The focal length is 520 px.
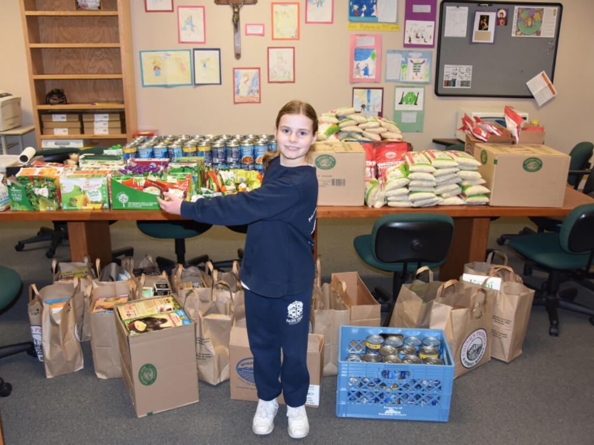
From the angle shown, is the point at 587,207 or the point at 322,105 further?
the point at 322,105

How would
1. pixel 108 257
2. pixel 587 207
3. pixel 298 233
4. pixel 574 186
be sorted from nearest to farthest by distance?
pixel 298 233, pixel 587 207, pixel 108 257, pixel 574 186

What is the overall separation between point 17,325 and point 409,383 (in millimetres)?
2208

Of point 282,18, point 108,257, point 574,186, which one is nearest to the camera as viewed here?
point 108,257

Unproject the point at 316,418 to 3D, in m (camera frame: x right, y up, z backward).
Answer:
(0.08, -0.83, -2.22)

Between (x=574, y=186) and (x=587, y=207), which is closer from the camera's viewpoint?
(x=587, y=207)

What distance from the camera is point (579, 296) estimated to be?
11.1ft

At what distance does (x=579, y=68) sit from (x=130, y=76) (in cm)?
435

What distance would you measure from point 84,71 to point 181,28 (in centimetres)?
106

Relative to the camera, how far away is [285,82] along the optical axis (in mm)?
5002

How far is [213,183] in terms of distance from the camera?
9.19 ft

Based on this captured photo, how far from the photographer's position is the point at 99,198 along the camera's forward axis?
275 cm

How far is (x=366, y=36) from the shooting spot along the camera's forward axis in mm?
4889

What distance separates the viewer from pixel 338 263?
390 cm

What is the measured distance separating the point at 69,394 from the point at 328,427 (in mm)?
1173

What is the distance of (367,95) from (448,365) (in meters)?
3.48

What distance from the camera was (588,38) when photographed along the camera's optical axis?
16.5 ft

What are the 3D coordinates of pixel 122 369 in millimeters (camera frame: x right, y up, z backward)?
(-797, -671, -2391)

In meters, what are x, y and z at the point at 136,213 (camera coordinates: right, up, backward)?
(-0.84, 0.05, -2.74)

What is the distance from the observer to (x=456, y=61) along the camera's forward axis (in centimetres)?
500

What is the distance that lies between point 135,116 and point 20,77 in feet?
3.84

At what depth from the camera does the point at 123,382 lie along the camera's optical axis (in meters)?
2.45

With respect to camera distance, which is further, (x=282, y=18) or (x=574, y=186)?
(x=282, y=18)
